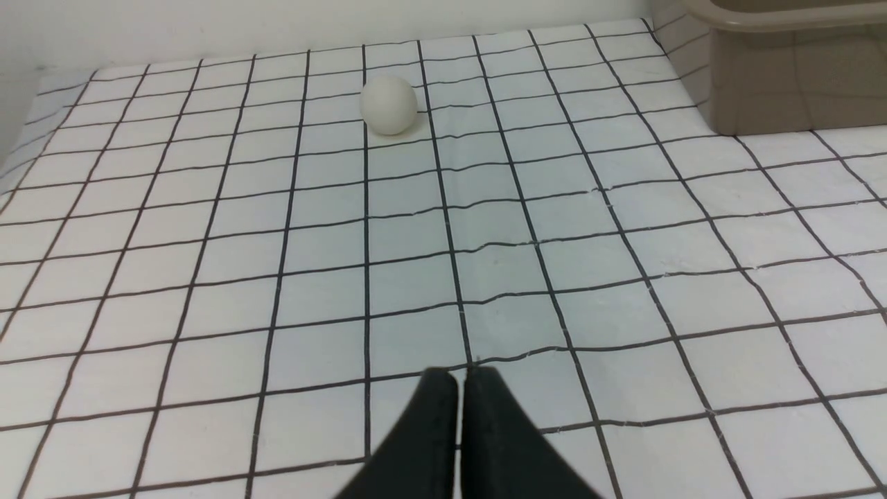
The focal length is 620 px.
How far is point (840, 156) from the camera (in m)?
0.376
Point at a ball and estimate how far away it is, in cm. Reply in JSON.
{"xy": [389, 104], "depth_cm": 42.2}
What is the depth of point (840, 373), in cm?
27.0
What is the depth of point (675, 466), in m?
0.244
